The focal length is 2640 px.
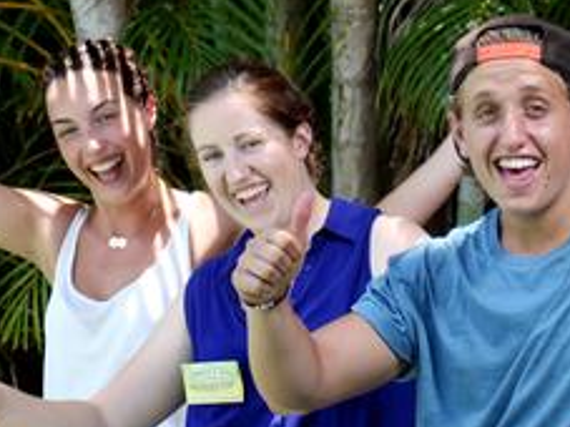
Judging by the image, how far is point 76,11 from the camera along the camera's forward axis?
217 inches

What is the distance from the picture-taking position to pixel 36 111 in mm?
6059

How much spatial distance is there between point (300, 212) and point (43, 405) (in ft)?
1.69

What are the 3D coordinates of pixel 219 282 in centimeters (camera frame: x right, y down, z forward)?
(-10, 11, 410)

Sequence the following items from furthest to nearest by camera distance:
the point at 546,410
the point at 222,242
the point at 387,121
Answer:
the point at 387,121 > the point at 222,242 > the point at 546,410

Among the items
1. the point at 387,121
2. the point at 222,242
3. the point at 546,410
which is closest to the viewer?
the point at 546,410

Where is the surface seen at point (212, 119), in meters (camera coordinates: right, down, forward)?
(-0.11, -0.14, 4.08)

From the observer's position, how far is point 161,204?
15.2 ft

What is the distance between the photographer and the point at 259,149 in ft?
13.3

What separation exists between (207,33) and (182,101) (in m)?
0.16

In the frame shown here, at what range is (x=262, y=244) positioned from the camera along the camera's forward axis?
3497mm

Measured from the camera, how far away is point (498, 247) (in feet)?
12.3

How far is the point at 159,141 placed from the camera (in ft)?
18.5

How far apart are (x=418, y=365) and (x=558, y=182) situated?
0.34 meters

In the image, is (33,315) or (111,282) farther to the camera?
(33,315)

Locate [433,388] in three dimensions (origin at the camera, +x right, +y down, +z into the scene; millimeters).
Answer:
(210, 248, 3738)

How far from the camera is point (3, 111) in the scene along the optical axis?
6.51 m

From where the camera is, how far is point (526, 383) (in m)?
3.62

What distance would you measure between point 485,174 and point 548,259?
5.9 inches

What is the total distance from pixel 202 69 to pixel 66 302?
1.02 m

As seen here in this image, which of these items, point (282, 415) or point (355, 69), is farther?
point (355, 69)

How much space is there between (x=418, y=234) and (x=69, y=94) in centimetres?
75

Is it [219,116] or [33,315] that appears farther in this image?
[33,315]
